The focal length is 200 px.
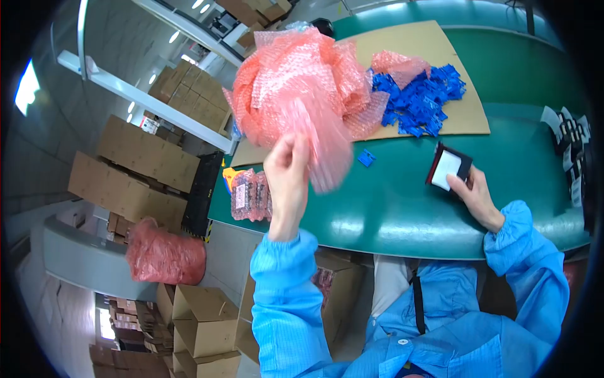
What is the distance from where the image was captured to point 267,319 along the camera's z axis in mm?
287

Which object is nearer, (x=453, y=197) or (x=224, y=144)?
(x=453, y=197)

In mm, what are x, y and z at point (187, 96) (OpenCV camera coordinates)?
(-1475, -1184, 2024)

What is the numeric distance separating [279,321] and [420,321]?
13.60 inches

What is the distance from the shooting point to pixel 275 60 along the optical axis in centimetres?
40.6

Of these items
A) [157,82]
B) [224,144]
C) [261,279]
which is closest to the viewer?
[261,279]

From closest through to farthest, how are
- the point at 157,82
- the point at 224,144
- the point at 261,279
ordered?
the point at 261,279
the point at 224,144
the point at 157,82

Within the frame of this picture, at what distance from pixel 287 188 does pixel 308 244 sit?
10.0 cm

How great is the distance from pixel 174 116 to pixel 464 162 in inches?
32.93

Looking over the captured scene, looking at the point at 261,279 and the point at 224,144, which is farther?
the point at 224,144

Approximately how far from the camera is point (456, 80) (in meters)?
0.310

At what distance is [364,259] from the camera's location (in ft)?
3.315

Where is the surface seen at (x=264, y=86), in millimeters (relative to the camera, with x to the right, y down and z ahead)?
(-89, -254, 436)

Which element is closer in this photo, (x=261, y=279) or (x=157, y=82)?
(x=261, y=279)

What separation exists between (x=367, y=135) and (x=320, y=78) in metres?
0.170

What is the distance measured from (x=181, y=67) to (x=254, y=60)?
2.151m

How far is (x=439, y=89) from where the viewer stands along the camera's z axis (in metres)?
0.332

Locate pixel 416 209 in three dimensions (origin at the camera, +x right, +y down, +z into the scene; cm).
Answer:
(23.4, 4.4, 34.1)

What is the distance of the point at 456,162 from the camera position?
0.229 m

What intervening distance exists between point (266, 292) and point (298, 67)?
48.2cm

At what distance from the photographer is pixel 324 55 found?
38.8 cm

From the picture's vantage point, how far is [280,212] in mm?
249

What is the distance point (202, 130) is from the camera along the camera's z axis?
0.667 metres
